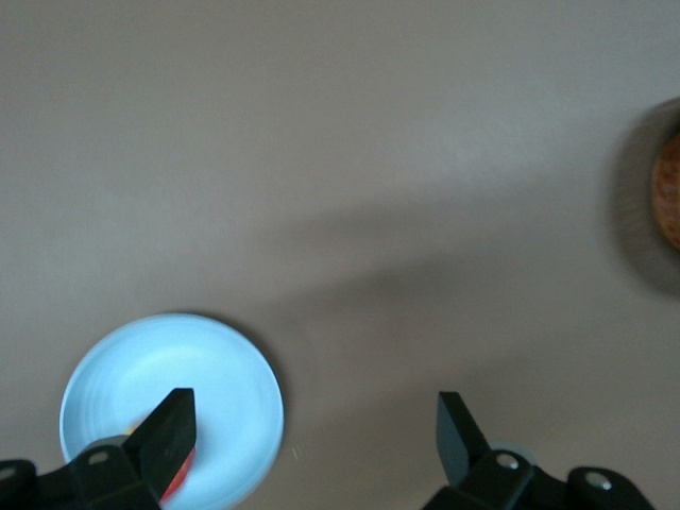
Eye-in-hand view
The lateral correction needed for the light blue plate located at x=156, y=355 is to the left.
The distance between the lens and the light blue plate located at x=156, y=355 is 0.40m.
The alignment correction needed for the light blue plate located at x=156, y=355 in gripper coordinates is 0.17m to the left and 0.05m down.
